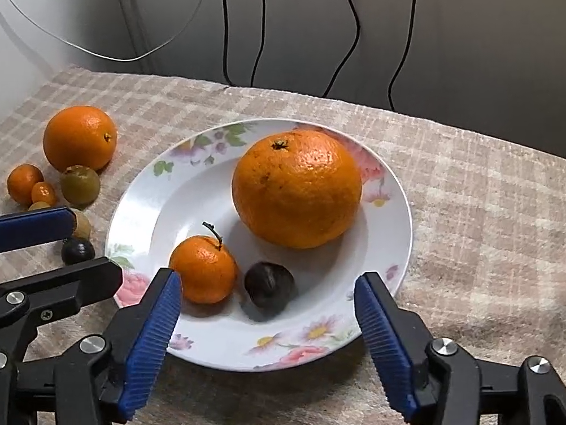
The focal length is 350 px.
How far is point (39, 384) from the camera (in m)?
0.059
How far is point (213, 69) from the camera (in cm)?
52.7
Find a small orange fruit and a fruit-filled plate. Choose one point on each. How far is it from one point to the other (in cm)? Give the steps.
Small orange fruit: at (204, 263), depth ~ 16.6 cm
Fruit-filled plate: at (182, 192), depth ~ 22.8 cm
Offset across the image ~ 4.3 cm
Depth offset = 22.8 - 16.6 = 6.2 cm
Total distance = sqrt(offset across the image**2 + depth offset**2) = sqrt(4.3**2 + 6.2**2) = 7.5 cm
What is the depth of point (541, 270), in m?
0.166
